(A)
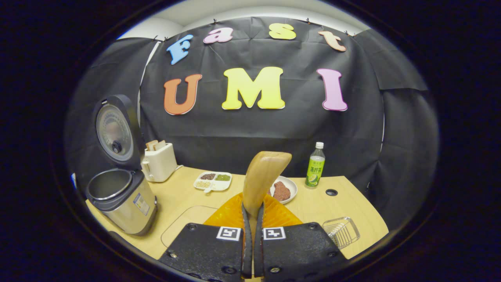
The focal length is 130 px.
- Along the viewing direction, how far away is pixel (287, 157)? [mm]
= 91
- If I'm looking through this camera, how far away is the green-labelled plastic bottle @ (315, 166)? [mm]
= 428
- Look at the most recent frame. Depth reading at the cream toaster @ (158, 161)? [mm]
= 437
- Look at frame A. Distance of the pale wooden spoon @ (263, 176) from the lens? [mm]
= 91
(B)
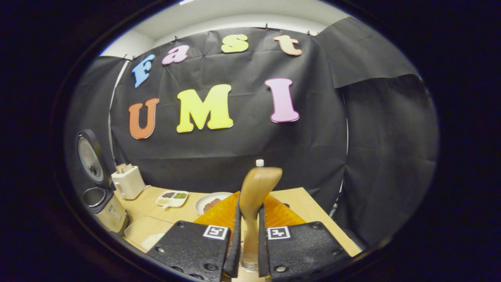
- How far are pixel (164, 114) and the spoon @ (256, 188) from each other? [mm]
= 818
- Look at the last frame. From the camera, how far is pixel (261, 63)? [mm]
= 645
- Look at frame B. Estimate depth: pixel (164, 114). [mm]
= 644
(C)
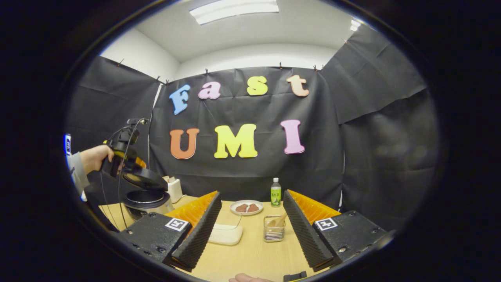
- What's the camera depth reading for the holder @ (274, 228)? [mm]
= 328
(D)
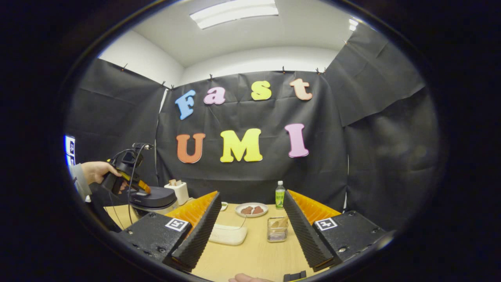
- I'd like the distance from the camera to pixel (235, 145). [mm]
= 1053
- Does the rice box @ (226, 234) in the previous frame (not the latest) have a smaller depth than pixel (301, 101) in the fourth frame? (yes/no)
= Yes
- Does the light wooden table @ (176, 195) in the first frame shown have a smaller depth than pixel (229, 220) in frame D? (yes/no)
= Yes
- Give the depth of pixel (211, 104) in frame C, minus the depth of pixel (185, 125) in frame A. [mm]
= 364
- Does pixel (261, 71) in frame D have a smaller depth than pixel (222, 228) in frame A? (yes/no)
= No
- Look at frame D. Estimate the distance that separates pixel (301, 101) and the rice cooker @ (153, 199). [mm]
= 1259
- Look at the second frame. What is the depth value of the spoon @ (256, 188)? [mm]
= 93
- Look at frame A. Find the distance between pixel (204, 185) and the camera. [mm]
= 461
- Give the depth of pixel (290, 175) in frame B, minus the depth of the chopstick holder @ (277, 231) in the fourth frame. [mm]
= 391
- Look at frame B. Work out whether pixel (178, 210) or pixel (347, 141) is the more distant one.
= pixel (347, 141)
